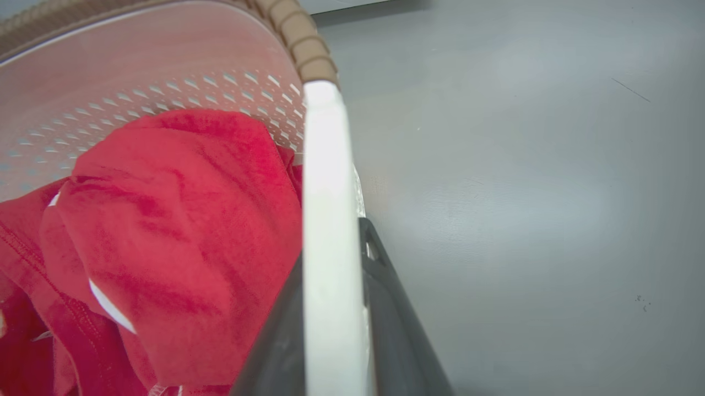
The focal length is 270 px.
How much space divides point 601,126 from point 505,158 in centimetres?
13.4

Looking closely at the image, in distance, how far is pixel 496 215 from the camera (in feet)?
0.984

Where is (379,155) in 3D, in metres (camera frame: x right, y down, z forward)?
(0.028, -0.065, 0.280)

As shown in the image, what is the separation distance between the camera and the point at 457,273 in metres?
0.323

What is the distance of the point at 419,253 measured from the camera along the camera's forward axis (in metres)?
0.337

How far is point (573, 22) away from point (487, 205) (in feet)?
0.931

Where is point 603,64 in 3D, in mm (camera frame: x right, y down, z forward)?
(313, -193, 323)

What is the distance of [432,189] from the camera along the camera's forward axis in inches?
11.32

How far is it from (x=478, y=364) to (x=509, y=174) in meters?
0.214

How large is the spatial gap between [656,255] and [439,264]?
22.7 centimetres

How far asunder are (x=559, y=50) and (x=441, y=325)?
377 mm

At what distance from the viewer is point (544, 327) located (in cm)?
29.3

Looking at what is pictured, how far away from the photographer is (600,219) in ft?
0.941

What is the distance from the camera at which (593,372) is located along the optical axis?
0.273 meters

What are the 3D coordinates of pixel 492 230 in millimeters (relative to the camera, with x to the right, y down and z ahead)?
(160, 13, 311)

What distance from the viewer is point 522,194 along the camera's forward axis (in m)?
0.296

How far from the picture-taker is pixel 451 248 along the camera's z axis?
326mm

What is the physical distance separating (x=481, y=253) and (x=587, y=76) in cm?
25.9
